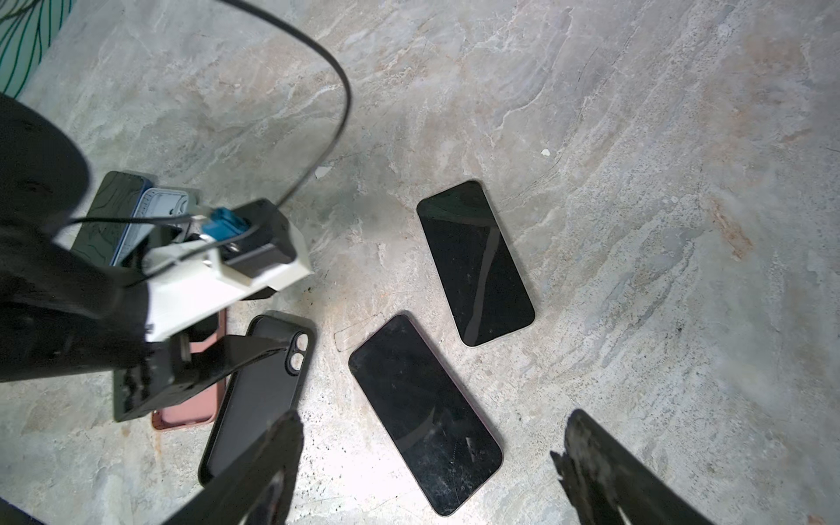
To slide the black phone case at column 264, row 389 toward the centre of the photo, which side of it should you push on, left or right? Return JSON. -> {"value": "left"}
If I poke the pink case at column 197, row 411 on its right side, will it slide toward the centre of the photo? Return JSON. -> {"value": "no"}
